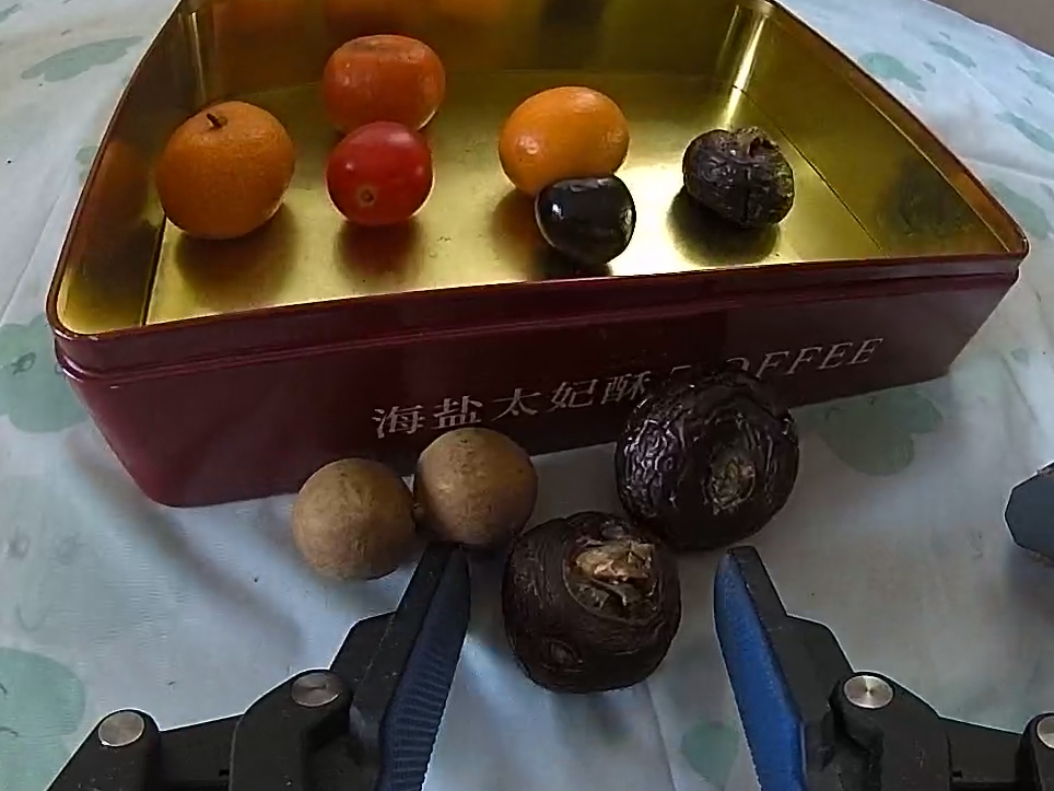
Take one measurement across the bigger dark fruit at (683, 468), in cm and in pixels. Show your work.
True span ≈ 3.7 cm
Opposite edges: (616, 483), (797, 443)
Apparent span = √((797 − 616)² + (483 − 443)²) = 185 px
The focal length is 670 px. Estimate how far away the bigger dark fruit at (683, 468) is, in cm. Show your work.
Depth = focal length × true span ÷ apparent span = 670 × 3.7 ÷ 185 = 13.4 cm
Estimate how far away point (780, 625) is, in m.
0.090
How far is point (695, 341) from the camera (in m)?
0.133
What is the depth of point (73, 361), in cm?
8.9
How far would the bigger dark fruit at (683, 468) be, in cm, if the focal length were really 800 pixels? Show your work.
Depth = focal length × true span ÷ apparent span = 800 × 3.7 ÷ 185 = 16.0 cm
